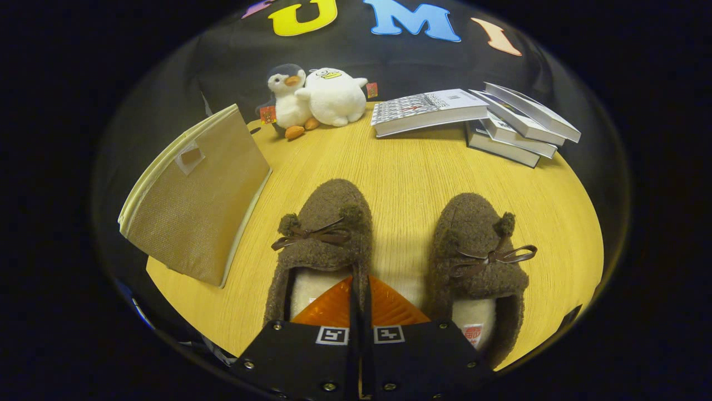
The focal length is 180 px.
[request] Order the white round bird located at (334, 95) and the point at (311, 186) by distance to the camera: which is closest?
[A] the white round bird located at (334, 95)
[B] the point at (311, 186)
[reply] B
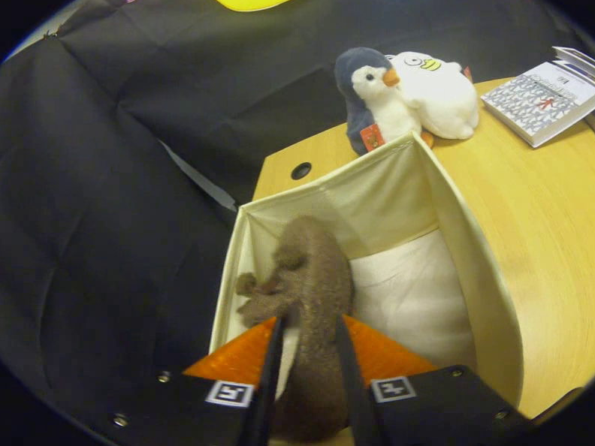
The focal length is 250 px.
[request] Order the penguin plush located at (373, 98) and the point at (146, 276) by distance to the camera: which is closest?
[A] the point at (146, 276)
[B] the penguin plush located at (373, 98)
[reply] B
